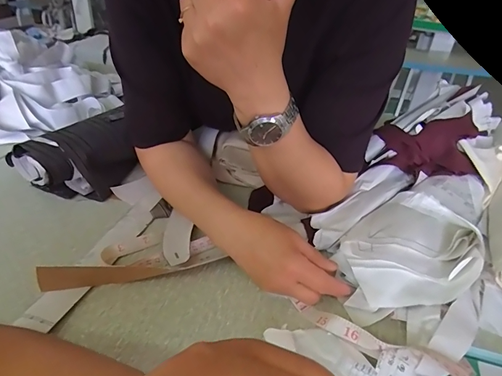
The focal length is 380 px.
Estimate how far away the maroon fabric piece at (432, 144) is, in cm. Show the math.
Edge pixels: (385, 147), (479, 134)
Actual size ~ 13.7 cm
Size in pixels = sqrt((479 - 385)**2 + (147 - 134)**2) = 95 px
Distance from the camera = focal length * actual size / size in pixels = 380 * 13.7 / 95 = 54.8 cm
